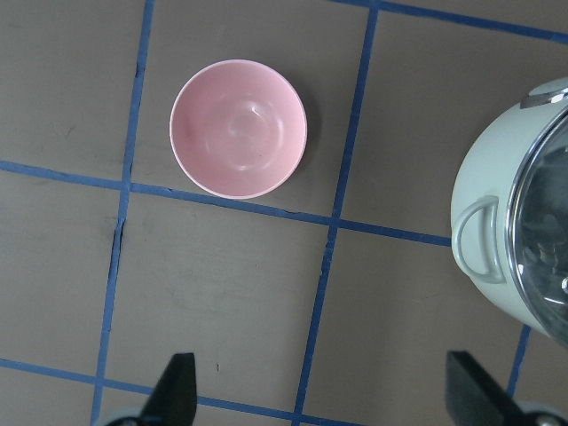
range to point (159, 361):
19.2 inches
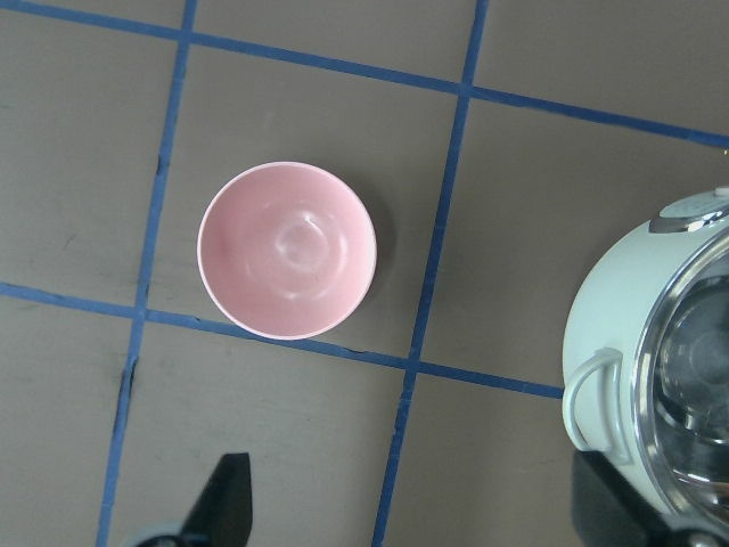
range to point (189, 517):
4.5 inches
